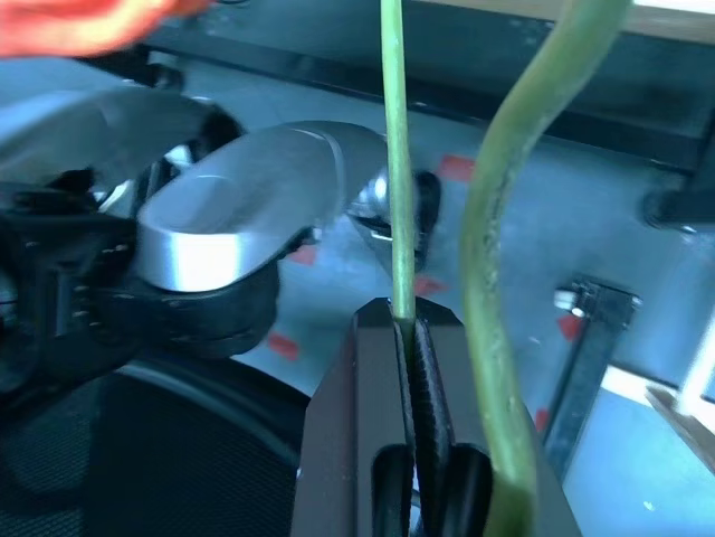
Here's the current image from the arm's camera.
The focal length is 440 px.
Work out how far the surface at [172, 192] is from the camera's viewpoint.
26 centimeters, roughly.
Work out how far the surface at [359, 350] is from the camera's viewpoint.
7 centimeters, roughly.
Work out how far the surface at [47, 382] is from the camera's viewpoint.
28 centimeters, roughly.
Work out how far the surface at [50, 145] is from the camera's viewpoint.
35 centimeters, roughly.
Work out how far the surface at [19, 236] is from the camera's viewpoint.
24 centimeters, roughly.
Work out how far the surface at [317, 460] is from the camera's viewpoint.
6 centimeters, roughly.
